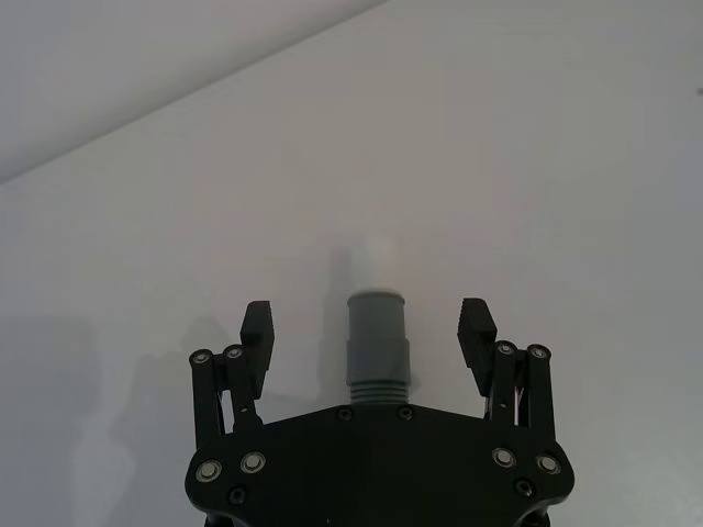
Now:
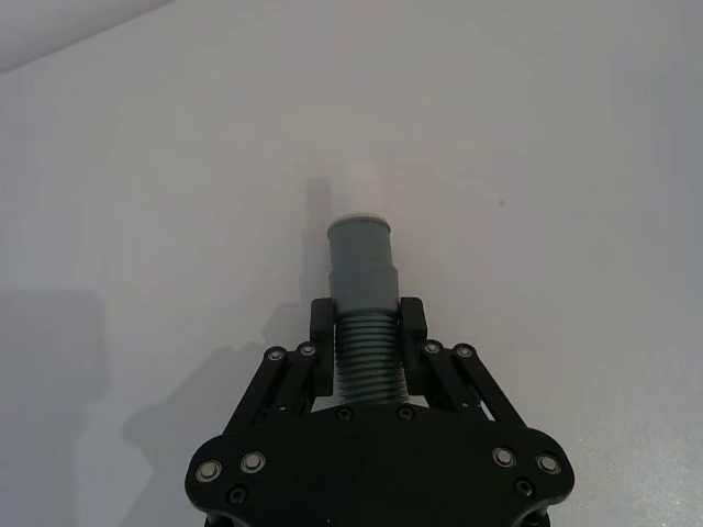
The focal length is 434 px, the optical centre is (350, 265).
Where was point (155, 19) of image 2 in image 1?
[195, 99]
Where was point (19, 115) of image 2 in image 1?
[77, 193]
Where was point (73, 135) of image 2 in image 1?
[125, 211]
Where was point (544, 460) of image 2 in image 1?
on the gripper
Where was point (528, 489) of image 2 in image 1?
on the gripper
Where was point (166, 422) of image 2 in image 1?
hidden
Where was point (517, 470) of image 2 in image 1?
on the gripper
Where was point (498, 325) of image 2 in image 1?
hidden
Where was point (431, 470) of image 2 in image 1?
on the gripper
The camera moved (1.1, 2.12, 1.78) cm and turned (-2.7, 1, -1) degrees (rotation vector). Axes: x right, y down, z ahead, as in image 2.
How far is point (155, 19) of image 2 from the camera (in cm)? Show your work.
Match in image 1: (195, 99)
Lens distortion: small
Without the rotation = (195, 99) rotated by (2.7, -1, 1) degrees = (186, 71)
Parallax in y = 71 - 19 = 52 px
Pixels from centre = 71 - 265 = -194 px
Depth = (focal length * move down - pixels from centre * move ahead) / parallax = (434 * 2.12 - (-194) * 1.78) / 52 = (920.08 - (-345.32)) / 52 = 1265.4 / 52 = 24.3 cm
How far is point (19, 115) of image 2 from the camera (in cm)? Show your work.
Match in image 1: (77, 193)
Lens distortion: small
Without the rotation = (77, 193) rotated by (2.7, -1, 1) degrees = (65, 166)
Parallax in y = 166 - 115 = 51 px
Pixels from centre = 166 - 265 = -99 px
Depth = (focal length * move down - pixels from centre * move ahead) / parallax = (434 * 2.12 - (-99) * 1.78) / 51 = (920.08 - (-176.22)) / 51 = 1096.3 / 51 = 21.5 cm
